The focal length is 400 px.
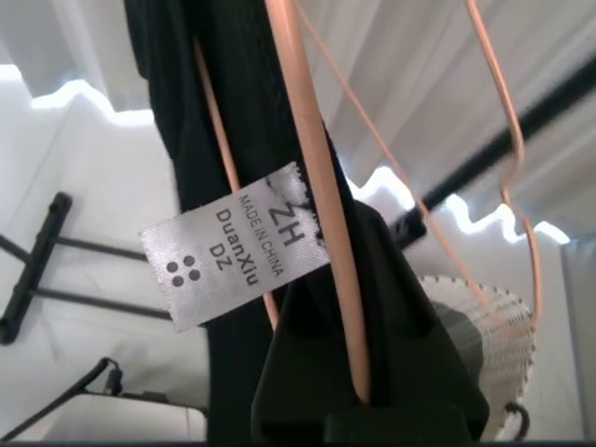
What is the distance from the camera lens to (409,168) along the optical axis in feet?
4.101

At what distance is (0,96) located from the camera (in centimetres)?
117.6

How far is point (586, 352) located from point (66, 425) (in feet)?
4.817

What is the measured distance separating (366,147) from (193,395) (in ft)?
2.734

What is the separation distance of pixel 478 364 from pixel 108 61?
3.931ft

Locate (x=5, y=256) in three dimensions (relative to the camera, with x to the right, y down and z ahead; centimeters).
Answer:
(-76.5, 8.6, 105.3)

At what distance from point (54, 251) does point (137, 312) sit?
0.280 meters

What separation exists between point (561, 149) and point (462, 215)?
405mm

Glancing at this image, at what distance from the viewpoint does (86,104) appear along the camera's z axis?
1.224 meters

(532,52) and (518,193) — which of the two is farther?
(518,193)

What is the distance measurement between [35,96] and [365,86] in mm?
973

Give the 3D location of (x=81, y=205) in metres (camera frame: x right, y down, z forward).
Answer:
(-0.610, -0.051, 1.137)

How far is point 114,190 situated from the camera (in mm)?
1169

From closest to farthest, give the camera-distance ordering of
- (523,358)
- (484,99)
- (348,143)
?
(523,358) → (484,99) → (348,143)

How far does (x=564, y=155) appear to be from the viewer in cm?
104.4

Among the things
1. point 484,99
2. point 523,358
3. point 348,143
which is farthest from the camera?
point 348,143

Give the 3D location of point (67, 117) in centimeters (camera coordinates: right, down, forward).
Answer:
(-68.8, -31.8, 120.3)

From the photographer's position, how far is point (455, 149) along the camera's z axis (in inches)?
44.23

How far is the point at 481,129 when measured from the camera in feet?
3.377

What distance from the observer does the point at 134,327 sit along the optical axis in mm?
1062

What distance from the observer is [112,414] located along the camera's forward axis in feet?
2.493

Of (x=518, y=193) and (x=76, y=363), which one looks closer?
(x=76, y=363)
